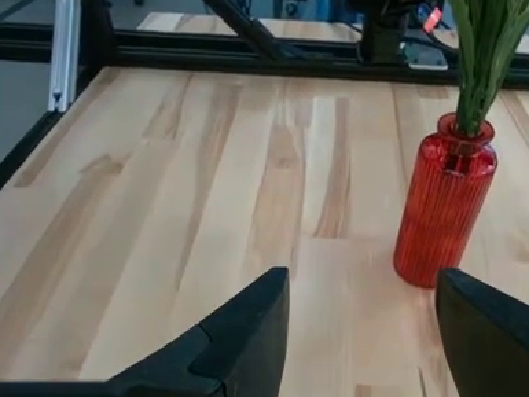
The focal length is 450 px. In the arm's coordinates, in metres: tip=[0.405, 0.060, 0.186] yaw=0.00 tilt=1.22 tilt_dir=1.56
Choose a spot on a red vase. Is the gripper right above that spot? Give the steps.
Red vase: at (454, 169)
Spot straight below the gripper: below the image
Error right in the image: about 0.067 m
Error up in the image: about 0.157 m
Image right, in the arm's axes = (cos(yaw), sin(yaw)) = (cos(0.00), sin(0.00)) = (1.000, 0.000)
Image up, in the arm's axes = (-sin(yaw), cos(yaw)) = (0.000, 1.000)
Move = error right * image right + error up * image up = 0.067 * (1.000, 0.000) + 0.157 * (0.000, 1.000) = (0.067, 0.157) m
Target = tip + move = (0.405, 0.060) + (0.067, 0.157) = (0.472, 0.217) m
Distance to move = sqrt(0.067^2 + 0.157^2) = 0.171 m
Lined up (within 0.02 m)? 0.171 >= 0.02, so no
